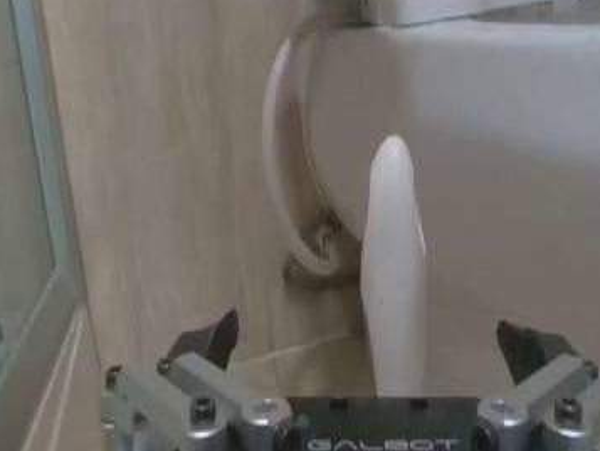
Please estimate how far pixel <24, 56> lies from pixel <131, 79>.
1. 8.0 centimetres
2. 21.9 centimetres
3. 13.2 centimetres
3
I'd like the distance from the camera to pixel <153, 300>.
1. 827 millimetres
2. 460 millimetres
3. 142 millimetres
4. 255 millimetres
1
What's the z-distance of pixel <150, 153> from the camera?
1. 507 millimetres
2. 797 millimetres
2
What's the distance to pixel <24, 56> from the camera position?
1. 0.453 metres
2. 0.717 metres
2
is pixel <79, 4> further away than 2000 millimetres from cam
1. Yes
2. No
2
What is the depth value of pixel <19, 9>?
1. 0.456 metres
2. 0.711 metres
2
